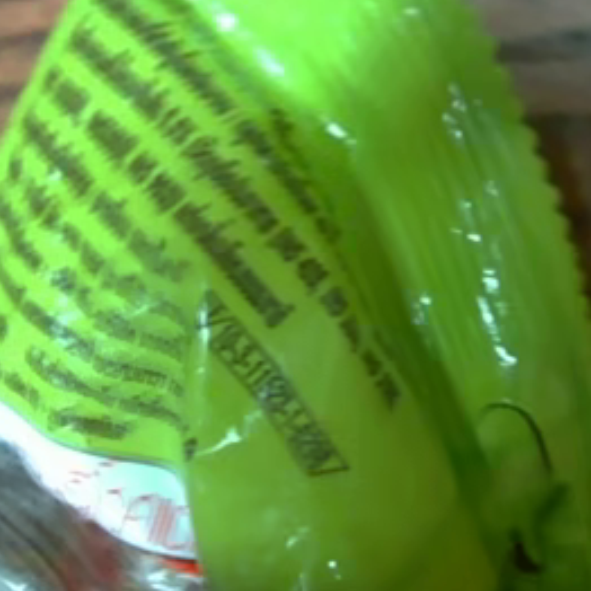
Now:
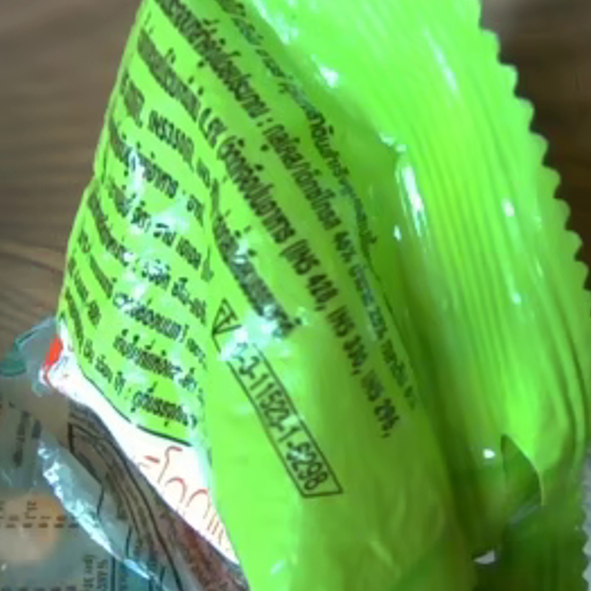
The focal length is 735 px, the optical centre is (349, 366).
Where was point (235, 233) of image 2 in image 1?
moved
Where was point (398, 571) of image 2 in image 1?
moved
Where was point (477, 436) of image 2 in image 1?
moved
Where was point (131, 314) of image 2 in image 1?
moved
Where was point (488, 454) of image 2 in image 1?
moved
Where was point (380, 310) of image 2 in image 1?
moved
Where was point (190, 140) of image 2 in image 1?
moved
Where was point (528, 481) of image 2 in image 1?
moved
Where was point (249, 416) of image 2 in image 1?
moved
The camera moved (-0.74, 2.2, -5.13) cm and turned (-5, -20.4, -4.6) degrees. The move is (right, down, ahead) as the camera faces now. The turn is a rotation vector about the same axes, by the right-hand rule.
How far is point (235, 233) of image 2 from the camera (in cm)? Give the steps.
Same point in image 1: it moved, so can't triangulate
Depth ≈ 6.6 cm
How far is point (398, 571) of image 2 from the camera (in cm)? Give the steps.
Same point in image 1: it moved, so can't triangulate
Depth ≈ 6.3 cm
